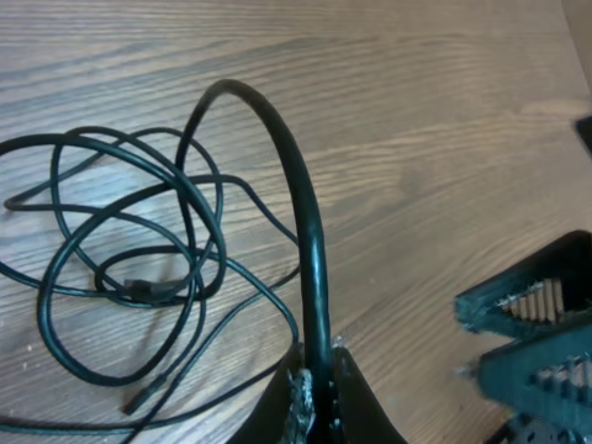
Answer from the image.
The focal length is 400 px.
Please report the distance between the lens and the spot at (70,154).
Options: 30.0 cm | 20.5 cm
30.0 cm

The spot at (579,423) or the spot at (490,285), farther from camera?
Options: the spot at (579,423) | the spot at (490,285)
the spot at (490,285)

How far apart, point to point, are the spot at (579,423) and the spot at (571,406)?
0.6 cm

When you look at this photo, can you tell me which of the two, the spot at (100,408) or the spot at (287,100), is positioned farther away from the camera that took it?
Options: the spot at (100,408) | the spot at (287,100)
the spot at (287,100)

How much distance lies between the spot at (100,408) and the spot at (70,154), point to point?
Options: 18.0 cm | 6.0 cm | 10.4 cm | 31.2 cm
18.0 cm

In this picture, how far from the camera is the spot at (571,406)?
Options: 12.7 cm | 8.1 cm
12.7 cm

